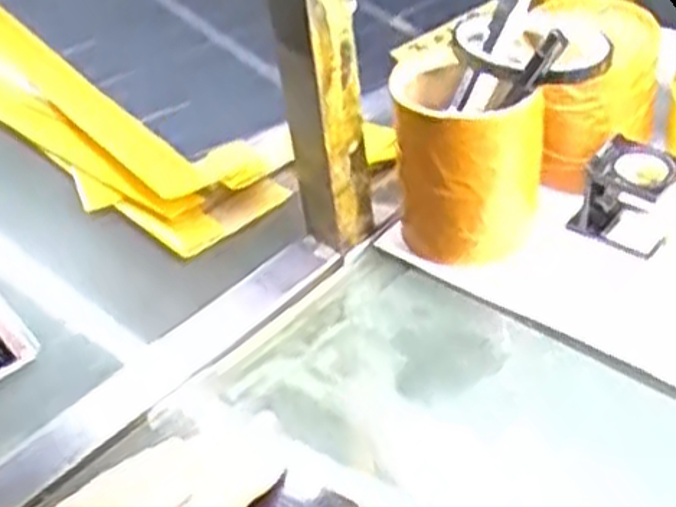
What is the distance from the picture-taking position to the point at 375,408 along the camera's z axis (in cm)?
51.3

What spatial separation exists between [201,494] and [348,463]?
0.08m

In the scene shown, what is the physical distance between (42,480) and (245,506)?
0.344 ft

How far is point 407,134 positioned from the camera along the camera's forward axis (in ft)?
1.76

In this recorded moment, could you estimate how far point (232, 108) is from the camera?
2.608ft

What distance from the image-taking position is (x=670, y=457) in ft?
1.50

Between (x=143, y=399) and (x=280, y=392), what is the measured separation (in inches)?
2.76

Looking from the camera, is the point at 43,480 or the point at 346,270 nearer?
the point at 43,480

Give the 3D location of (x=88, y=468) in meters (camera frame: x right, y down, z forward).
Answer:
(-0.119, 0.103, 0.486)

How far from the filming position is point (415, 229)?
1.888 feet

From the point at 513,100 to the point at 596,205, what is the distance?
9.2 centimetres

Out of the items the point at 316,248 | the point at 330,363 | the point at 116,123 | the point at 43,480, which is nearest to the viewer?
the point at 43,480

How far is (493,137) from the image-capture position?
1.665ft

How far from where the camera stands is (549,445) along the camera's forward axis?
48.1 centimetres

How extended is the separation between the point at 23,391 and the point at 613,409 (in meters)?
0.30

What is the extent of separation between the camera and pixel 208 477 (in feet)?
1.48

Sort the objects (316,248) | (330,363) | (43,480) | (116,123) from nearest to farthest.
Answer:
(43,480)
(330,363)
(316,248)
(116,123)

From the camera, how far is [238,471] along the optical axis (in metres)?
0.46

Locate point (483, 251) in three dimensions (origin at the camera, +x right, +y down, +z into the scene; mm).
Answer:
(83, -1, 571)

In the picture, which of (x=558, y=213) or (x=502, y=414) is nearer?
(x=502, y=414)

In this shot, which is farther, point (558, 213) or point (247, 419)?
point (558, 213)

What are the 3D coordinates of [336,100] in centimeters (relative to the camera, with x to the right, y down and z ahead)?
(-0.1, -8.0, 52.3)

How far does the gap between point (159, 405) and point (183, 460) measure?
60 millimetres
